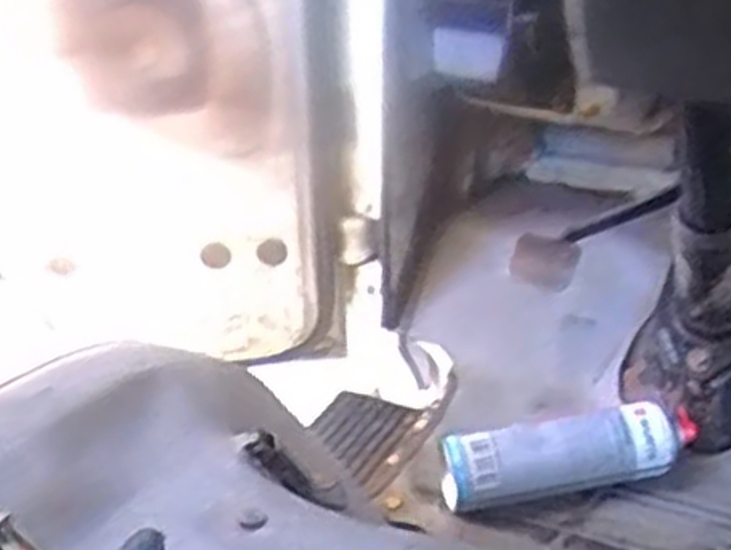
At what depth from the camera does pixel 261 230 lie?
117.0cm

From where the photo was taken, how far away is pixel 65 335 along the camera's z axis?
3.737ft

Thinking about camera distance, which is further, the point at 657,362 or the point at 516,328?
the point at 516,328

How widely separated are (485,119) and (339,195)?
0.18 metres

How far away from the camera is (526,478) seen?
91.4 centimetres

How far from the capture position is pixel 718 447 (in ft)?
3.26

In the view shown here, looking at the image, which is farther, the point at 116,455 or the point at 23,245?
the point at 23,245

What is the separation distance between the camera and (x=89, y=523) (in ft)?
1.97

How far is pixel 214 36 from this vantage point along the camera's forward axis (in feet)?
3.51

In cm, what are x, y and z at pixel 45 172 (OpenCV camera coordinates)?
(-31.6, -10.1, 110.8)

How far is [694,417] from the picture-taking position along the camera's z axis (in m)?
0.97

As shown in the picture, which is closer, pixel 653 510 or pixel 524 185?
pixel 653 510

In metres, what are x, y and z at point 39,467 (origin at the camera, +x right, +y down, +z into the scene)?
(-0.183, 0.108, 0.626)

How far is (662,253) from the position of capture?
1.12m

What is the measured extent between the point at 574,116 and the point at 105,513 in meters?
0.63

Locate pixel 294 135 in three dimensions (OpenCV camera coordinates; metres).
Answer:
(-0.073, -0.144, 1.152)

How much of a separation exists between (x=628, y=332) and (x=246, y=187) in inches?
16.52

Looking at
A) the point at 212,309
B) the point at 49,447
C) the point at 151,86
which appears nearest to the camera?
the point at 49,447

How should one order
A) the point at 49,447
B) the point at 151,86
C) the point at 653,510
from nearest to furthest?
the point at 49,447 < the point at 653,510 < the point at 151,86

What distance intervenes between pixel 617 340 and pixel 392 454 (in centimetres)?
25.8

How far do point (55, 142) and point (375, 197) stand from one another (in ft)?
1.07

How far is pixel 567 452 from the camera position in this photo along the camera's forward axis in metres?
0.94

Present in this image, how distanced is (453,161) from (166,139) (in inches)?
12.11
